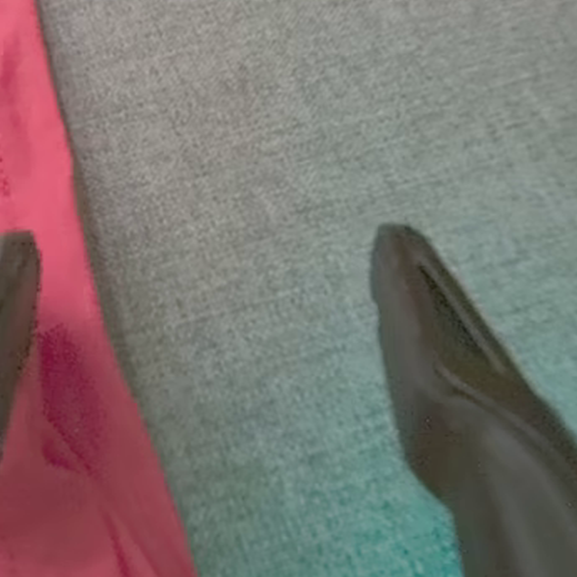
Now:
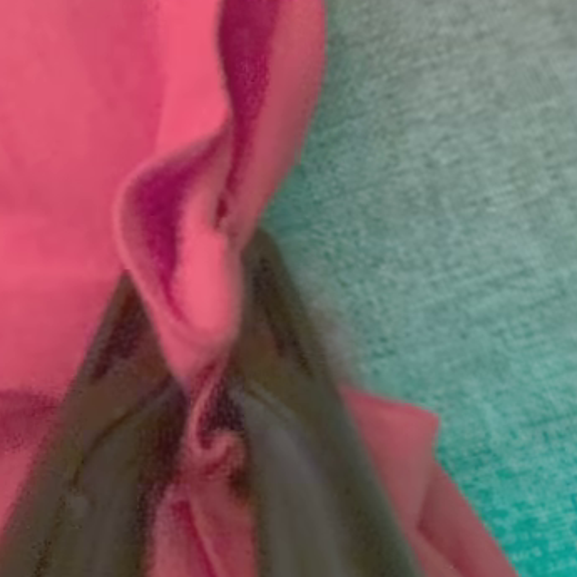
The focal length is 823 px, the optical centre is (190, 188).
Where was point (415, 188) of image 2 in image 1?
[228, 81]
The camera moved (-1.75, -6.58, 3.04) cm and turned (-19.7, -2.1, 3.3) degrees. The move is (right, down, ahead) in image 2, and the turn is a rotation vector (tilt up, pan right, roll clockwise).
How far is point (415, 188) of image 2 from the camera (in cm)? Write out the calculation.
In image 1: (228, 81)
Lens distortion: small
Corrected for the turn = (228, 81) rotated by (19.7, 2.1, -3.3) degrees = (249, -237)
Shift in y = -237 - 188 = -425 px
Pixels from centre = -237 - 188 = -425 px
Depth = (focal length * move down - pixels from centre * move ahead) / shift = (823 * (-6.58) - (-425) * 3.04) / (-425) = (-5415.34 - (-1292)) / (-425) = -4123.34 / (-425) = 9.7 cm
